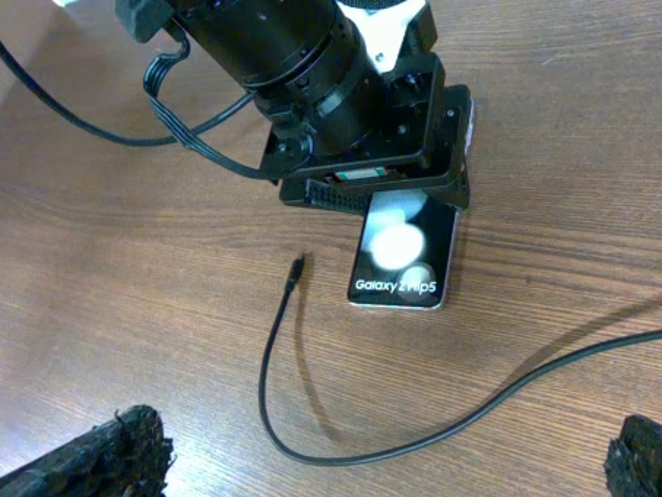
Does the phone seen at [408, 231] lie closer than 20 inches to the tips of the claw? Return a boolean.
True
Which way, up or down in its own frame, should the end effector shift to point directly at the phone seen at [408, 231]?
Down
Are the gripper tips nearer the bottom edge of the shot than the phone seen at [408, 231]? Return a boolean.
True
